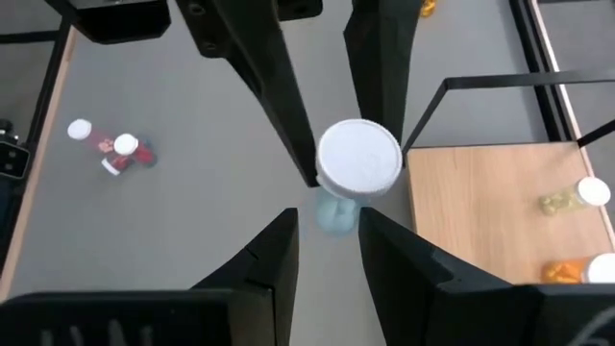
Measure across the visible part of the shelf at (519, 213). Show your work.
True span ≈ 19.7 cm
Edges: (413, 218), (600, 210)
Span in the image = √((600 - 413)² + (218 - 210)²) = 187 px
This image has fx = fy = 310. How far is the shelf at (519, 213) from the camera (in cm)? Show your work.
Depth = focal length × true span / span in the image = 310 × 19.7 / 187 = 32.7 cm
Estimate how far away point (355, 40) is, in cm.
12.7
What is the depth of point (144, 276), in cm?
38.8
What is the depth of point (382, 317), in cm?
8.4
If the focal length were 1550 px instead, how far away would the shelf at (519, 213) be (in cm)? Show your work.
Depth = focal length × true span / span in the image = 1550 × 19.7 / 187 = 163.3 cm
